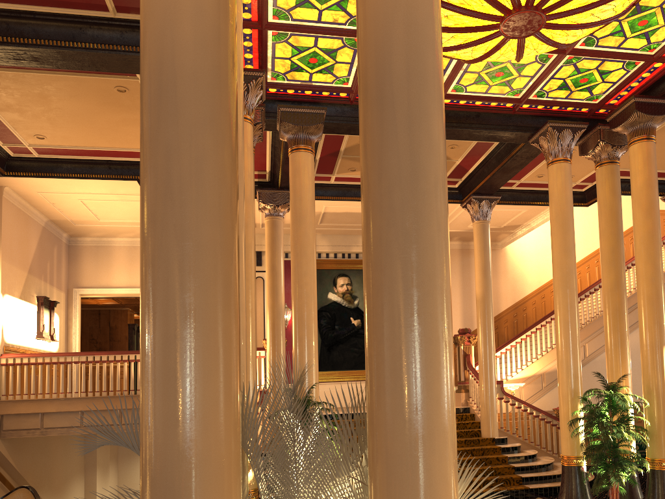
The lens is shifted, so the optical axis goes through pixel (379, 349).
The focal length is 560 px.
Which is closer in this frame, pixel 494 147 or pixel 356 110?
pixel 356 110

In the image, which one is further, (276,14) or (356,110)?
(356,110)

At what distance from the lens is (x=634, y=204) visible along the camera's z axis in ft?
26.2

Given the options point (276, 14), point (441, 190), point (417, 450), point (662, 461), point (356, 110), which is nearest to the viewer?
point (417, 450)

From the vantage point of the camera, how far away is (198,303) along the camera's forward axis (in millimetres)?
1939

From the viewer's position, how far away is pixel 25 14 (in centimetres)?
602

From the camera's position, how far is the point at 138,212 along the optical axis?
514 inches

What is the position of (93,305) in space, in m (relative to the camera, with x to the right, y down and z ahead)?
(-8.34, -1.32, 16.58)

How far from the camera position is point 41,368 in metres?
11.1

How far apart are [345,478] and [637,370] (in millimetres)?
12798

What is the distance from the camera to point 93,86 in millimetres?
7522

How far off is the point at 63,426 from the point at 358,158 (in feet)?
25.2

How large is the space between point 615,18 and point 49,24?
6118mm

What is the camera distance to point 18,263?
38.8 feet

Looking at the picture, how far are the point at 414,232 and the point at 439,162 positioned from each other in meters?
0.31

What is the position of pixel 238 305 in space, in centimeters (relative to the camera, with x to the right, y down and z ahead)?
(-52, -17, 211)

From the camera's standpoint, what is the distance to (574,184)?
472 inches

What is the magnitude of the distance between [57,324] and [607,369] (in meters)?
12.7

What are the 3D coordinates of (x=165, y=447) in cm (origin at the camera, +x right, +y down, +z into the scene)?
(-70, 33, 189)

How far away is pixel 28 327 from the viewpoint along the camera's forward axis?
1231 cm

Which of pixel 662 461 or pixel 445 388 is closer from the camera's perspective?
pixel 445 388

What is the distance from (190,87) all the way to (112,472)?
19.5 m

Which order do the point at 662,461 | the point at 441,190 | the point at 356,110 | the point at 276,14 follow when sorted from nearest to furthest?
the point at 441,190 < the point at 276,14 < the point at 662,461 < the point at 356,110
